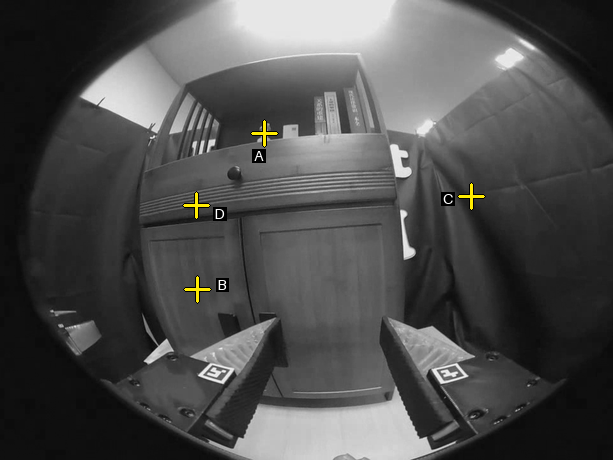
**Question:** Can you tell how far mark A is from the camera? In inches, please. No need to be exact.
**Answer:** 22 in

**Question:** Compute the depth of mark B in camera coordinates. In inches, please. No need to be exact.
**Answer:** 14 in

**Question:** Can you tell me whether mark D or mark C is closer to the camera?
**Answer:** mark D

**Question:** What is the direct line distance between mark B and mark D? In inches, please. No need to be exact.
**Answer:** 7 in

